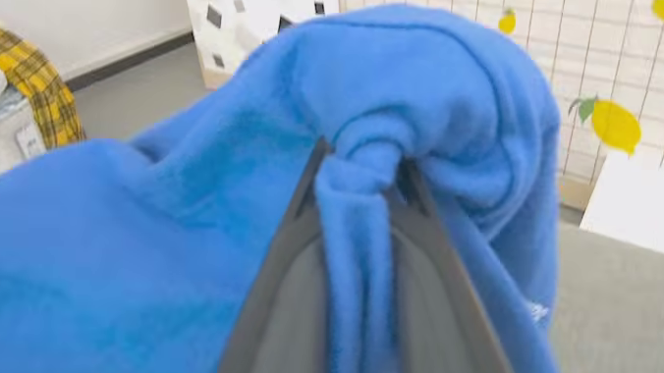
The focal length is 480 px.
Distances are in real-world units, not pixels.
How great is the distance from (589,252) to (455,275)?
38.6 cm

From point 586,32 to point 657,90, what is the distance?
0.142m

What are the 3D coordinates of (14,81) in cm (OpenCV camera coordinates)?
(-67.3, -22.0, 98.9)

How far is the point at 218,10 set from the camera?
1219mm

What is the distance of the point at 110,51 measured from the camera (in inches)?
63.14

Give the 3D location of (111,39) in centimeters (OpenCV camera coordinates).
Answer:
(-75.7, -50.3, 158.7)

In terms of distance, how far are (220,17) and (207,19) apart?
0.170 feet

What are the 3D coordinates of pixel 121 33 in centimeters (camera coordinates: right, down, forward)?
(-73.2, -52.9, 160.3)

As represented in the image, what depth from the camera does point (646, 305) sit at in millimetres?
349

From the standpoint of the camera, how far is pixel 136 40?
65.00 inches

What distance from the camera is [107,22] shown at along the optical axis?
1.548 metres

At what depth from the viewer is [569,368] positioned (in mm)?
318

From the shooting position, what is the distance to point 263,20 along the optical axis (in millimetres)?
1144

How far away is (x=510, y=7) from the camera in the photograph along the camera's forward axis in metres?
0.785

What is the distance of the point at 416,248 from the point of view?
7.4cm
